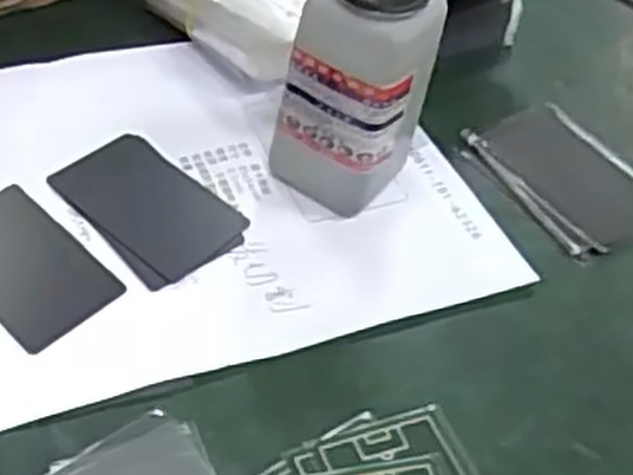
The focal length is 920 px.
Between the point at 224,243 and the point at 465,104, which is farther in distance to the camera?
the point at 465,104

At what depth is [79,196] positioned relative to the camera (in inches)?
16.71

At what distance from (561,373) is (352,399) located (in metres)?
0.089

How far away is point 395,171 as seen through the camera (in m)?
0.470

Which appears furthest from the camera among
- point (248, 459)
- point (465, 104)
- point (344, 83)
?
point (465, 104)

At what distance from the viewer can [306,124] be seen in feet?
1.383

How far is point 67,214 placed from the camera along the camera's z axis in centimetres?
42.1

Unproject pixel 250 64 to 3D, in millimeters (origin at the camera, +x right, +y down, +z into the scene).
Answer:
(-37, -91, 485)

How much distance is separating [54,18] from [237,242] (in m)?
0.203

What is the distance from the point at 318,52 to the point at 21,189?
0.512 feet

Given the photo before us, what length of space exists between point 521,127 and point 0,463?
0.315 meters

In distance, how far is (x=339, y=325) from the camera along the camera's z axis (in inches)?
16.00

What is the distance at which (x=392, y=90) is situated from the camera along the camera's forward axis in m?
0.393

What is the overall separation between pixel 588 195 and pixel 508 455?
155 mm

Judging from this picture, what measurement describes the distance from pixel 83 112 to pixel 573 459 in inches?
10.84

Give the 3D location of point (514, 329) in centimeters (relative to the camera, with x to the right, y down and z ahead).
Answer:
(8.0, 3.8, 41.7)

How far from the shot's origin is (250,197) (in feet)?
1.462

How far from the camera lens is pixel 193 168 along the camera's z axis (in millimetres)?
453

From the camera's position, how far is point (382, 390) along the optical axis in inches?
15.12

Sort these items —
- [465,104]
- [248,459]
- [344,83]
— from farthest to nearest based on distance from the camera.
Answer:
1. [465,104]
2. [344,83]
3. [248,459]

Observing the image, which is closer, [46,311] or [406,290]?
[46,311]

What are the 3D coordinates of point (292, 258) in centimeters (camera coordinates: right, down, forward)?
(-1.4, 0.9, 42.7)
